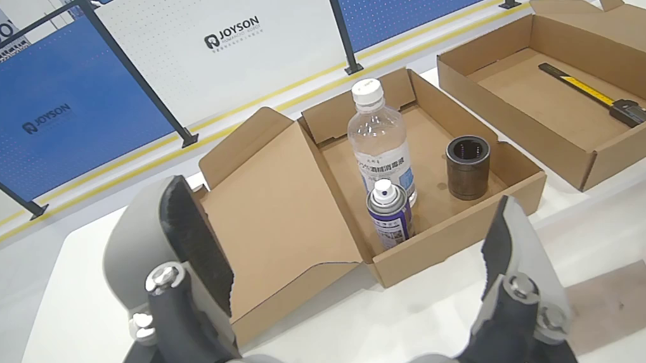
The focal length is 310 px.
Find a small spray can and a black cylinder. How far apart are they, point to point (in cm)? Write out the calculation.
Small spray can: at (389, 216), depth ≈ 30.6 cm
Black cylinder: at (468, 168), depth ≈ 35.3 cm
Offset in the image plane ≈ 11.2 cm
Depth offset = 35.3 - 30.6 = 4.7 cm
Straight-line distance = sqrt(offset in the image plane^2 + depth offset^2) = sqrt(11.2^2 + 4.7^2) = 12.1 cm
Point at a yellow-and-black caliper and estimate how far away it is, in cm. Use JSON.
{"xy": [592, 94], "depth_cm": 45.0}
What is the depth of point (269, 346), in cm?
34.0
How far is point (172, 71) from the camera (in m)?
2.170
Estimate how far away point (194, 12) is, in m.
1.988
